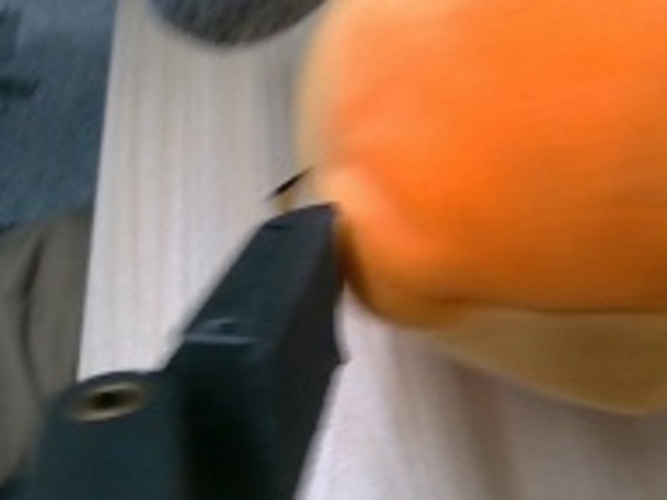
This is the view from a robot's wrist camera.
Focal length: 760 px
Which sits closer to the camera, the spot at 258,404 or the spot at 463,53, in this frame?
spot at 258,404

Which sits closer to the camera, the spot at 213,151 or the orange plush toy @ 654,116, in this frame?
orange plush toy @ 654,116

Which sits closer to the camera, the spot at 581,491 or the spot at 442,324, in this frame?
spot at 442,324

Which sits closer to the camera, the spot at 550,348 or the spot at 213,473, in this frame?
spot at 213,473

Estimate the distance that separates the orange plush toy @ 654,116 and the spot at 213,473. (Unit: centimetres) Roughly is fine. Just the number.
7

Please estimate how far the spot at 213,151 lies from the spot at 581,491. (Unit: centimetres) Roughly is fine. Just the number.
15

